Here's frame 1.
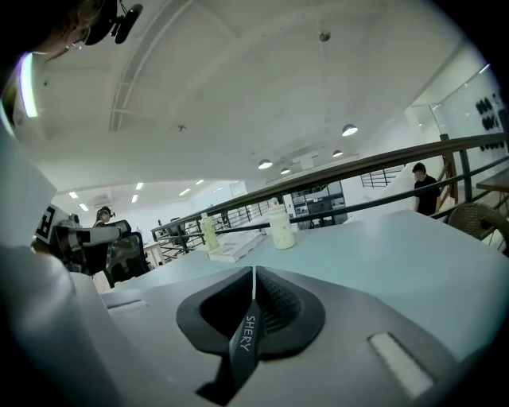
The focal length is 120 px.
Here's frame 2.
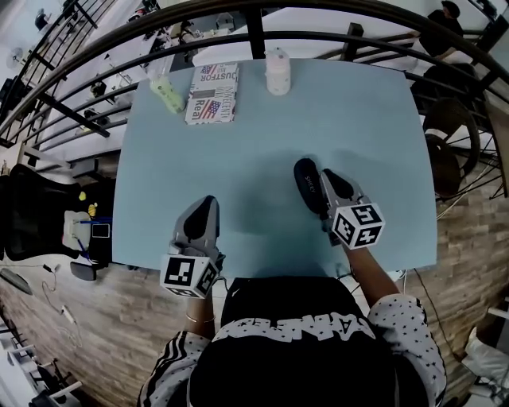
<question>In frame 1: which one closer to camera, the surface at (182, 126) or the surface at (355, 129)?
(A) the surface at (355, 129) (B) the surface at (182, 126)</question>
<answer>B</answer>
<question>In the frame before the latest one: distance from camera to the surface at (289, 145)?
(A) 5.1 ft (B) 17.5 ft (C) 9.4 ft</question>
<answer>B</answer>
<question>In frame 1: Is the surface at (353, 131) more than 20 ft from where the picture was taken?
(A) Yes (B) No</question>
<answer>B</answer>
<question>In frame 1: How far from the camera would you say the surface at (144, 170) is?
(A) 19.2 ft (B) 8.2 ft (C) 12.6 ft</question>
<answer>B</answer>
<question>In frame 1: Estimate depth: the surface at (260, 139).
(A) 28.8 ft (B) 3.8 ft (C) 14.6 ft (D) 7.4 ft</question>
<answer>C</answer>
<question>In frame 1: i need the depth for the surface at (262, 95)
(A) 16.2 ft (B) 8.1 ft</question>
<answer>B</answer>
